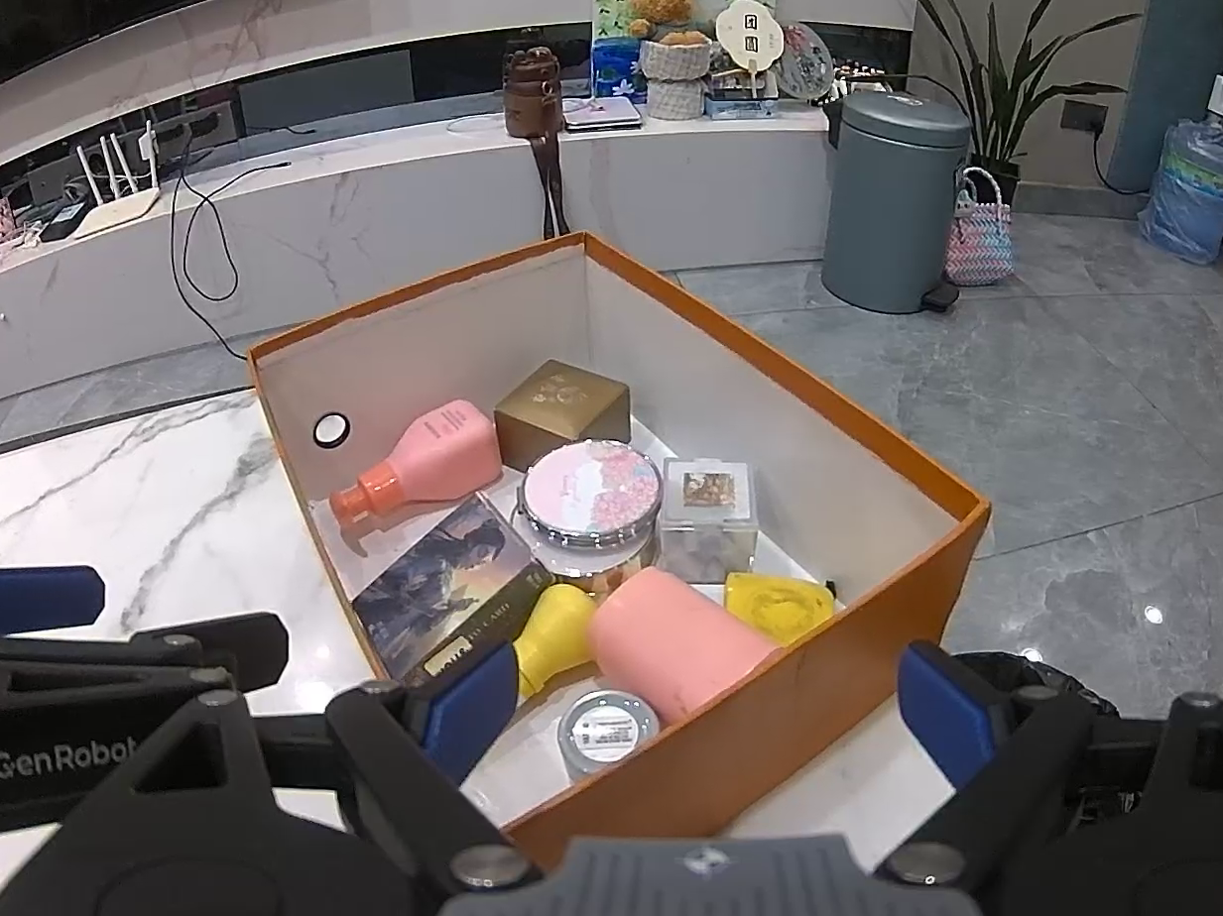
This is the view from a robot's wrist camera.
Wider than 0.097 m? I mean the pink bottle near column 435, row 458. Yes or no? No
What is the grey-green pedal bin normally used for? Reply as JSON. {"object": "pedal bin", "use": "holding household rubbish"}
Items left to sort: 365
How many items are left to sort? 365 items
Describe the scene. An open box with an orange rim and pale interior sits on a white marble-patterned surface, holding pink and yellow containers, small boxes and a round decorated tin. Black gripper arms with blue pads reach in from the bottom of the view. Behind are a long white ledge with various items, a grey-green pedal bin and a potted plant on a grey tiled floor.
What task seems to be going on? A gripper seems to be picking items from, or placing them into, an open box.
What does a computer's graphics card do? It processes and renders the images shown on the screen.
